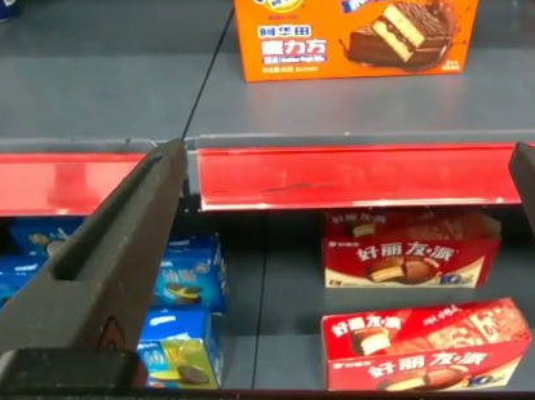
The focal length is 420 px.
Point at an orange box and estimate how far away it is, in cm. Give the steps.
Location: (356, 5)
Edge pixels: (235, 8), (476, 8)
Apparent span = 476 - 235 = 241 px
Actual span: about 18.7 cm
Depth = focal length * actual span / apparent span = 420 * 18.7 / 241 = 32.6 cm
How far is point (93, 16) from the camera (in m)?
0.46
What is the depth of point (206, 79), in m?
0.35
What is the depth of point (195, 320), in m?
0.51
